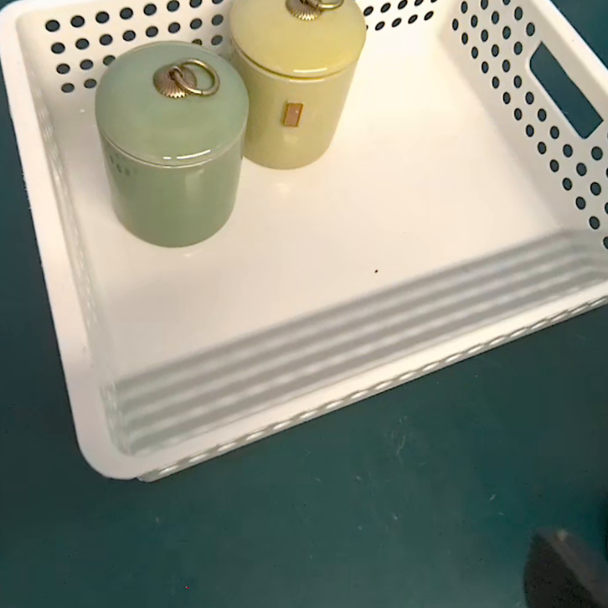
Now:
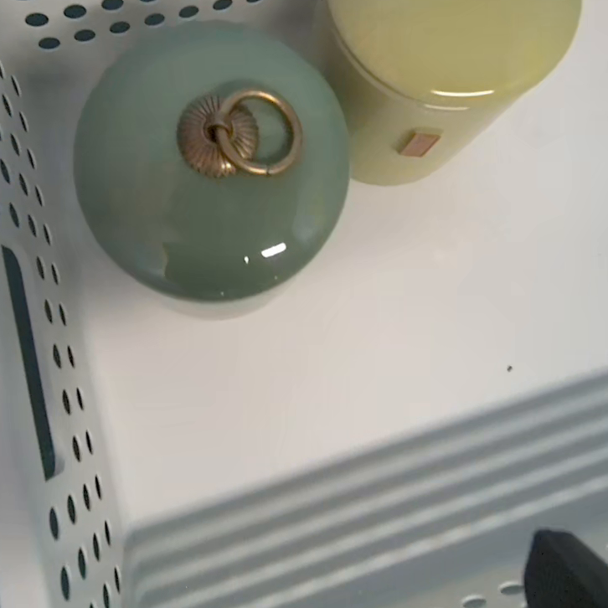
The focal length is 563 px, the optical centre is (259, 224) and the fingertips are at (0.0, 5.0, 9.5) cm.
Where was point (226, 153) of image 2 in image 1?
[179, 84]
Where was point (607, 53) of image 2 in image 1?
[419, 96]
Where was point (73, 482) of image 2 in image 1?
[94, 331]
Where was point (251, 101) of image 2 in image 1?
[191, 65]
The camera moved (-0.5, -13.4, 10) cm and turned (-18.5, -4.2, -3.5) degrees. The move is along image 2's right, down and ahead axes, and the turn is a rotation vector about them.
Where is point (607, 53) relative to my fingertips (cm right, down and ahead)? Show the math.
In image 1: (419, 96)
Lens distortion: small
With the camera's turn undone = (419, 96) rotated by (18.5, 4.2, 3.5) degrees = (506, -111)
Disparity in y = -111 - 53 = -164 px
Pixels from centre = -111 - 224 = -335 px
Depth = (focal length × move down - pixels from centre × move ahead) / disparity = (563 × (-13.4) - (-335) × 10) / (-164) = (-7544.2 - (-3350)) / (-164) = -4194.2 / (-164) = 25.6 cm
Right of the camera ≈ 15.9 cm
Down from the camera ≈ -7.3 cm
Offset = (right, down, depth) - fingertips = (15.9, -7.3, 25.6) - (0.0, 5.0, 9.5) = (15.9, -12.3, 16.1) cm
Would closing now pinch that exact spot? no
